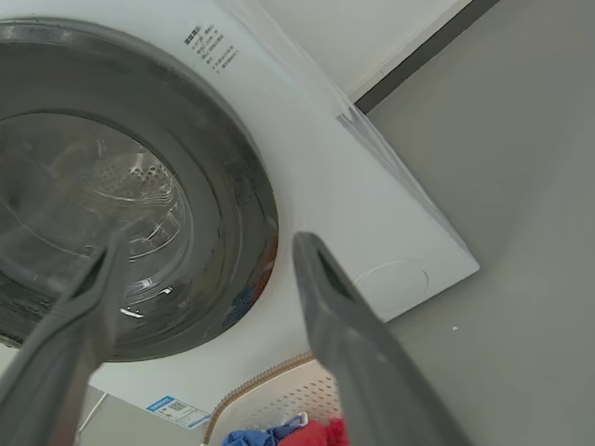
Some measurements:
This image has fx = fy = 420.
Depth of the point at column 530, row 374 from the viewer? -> In camera coordinates, the point at column 530, row 374 has a depth of 21.6 inches.
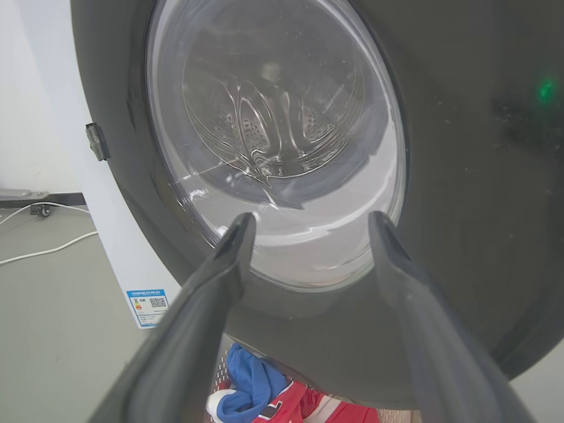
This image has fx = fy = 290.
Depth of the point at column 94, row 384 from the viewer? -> In camera coordinates, the point at column 94, row 384 has a depth of 22.8 inches.
